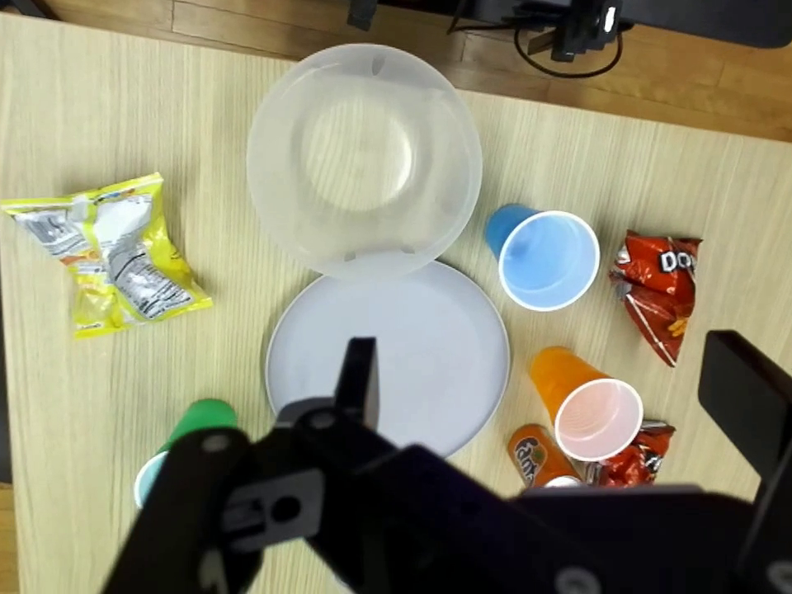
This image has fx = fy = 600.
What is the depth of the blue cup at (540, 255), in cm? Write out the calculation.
Real size: about 9.8 cm
Endpoints: (531, 310), (548, 211)
Apparent size = sqrt((548 - 531)^2 + (310 - 211)^2) = 100 px
Distance from the camera = focal length * real size / apparent size = 600 * 9.8 / 100 = 58.8 cm
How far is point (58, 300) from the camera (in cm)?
58.6
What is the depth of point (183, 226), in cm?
58.4
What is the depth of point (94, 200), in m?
0.50
